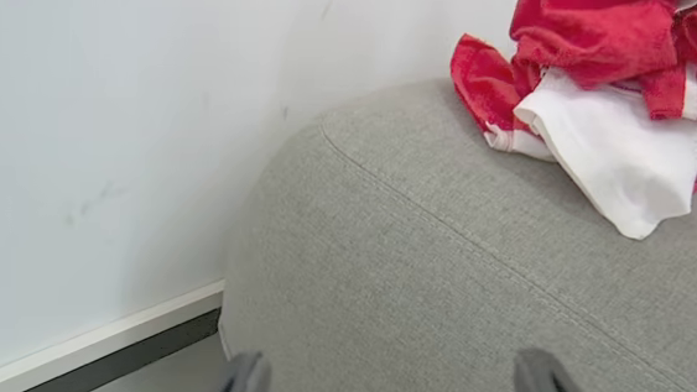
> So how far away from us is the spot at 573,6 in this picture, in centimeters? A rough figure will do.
~40 cm.
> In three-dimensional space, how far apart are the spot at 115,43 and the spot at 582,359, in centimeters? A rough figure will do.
~37 cm.
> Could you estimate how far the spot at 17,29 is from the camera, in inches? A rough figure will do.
~16 in.
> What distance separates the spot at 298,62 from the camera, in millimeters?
~597 mm.
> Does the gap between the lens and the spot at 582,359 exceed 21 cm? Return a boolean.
True
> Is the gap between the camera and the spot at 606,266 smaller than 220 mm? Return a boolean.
False
